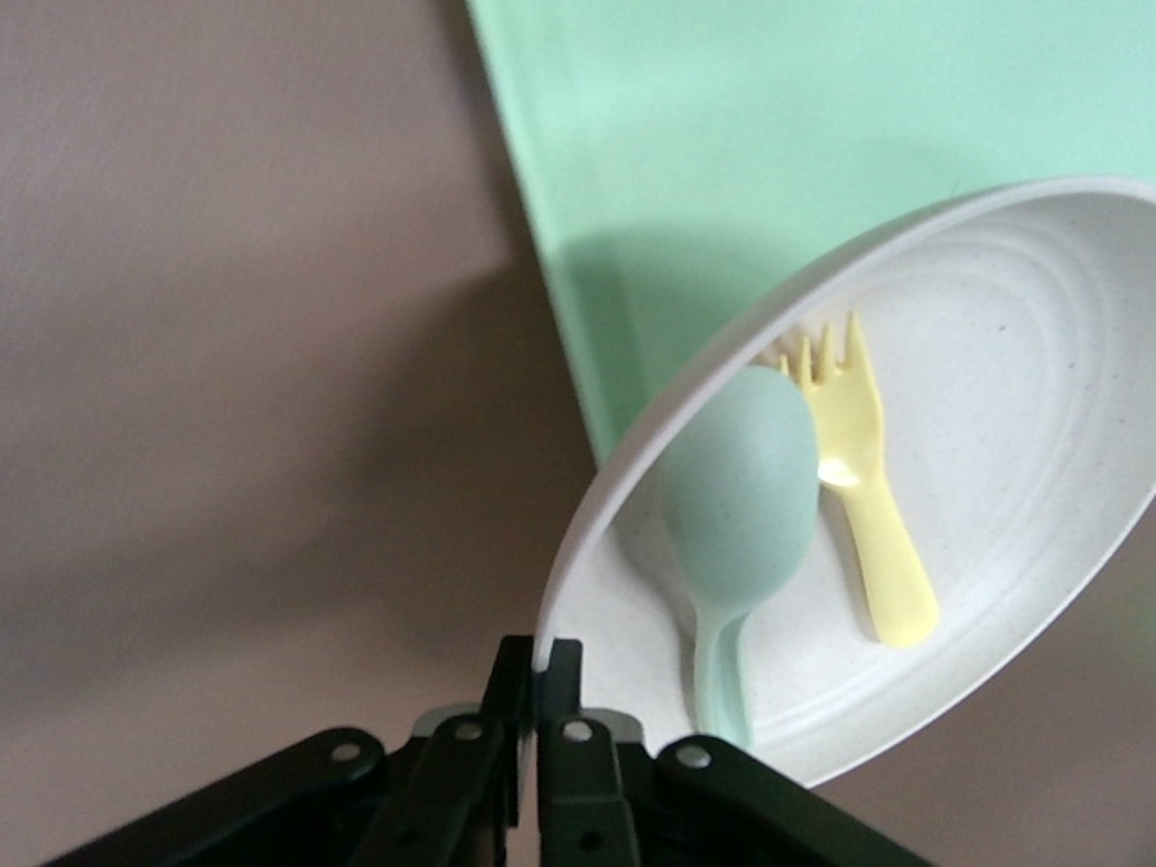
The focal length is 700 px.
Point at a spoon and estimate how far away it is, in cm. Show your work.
Pixel: (741, 468)
Endpoints: (676, 557), (802, 557)
Size in the image = 802 - 676 = 126 px
Actual size: about 2.8 cm
Distance from the camera = focal length * actual size / size in the image = 700 * 2.8 / 126 = 15.6 cm
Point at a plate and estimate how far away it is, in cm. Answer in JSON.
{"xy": [1005, 302], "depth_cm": 15.3}
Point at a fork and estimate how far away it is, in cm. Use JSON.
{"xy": [840, 392], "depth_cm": 15.6}
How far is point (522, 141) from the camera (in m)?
0.184
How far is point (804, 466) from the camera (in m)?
0.150
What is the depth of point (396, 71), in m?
0.174
